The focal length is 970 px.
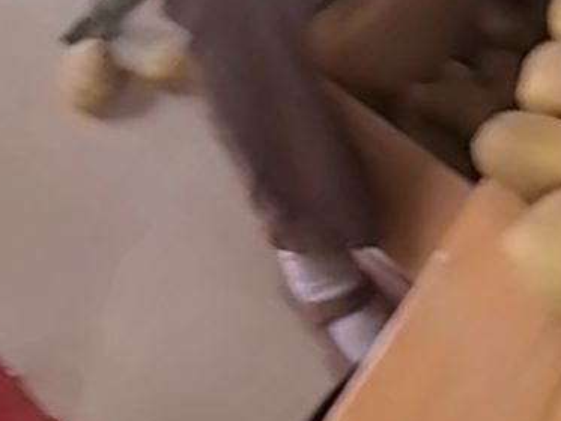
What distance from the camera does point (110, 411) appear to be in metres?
1.011

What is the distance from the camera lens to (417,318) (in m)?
0.522

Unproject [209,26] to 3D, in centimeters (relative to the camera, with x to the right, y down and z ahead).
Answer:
(-5.2, -14.5, 78.9)

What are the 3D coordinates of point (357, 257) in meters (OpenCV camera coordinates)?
(0.073, 0.044, 0.910)

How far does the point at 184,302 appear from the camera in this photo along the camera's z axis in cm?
104.0

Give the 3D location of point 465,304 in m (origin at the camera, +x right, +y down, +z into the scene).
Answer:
(0.100, 0.052, 0.521)

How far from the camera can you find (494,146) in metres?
0.556

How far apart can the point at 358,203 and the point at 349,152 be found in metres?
0.051

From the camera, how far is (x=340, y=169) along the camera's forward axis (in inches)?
35.20

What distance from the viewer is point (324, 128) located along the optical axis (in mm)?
874

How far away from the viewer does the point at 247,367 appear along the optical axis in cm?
102.5

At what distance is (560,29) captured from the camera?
0.624m

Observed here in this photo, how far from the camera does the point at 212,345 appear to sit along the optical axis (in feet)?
3.381
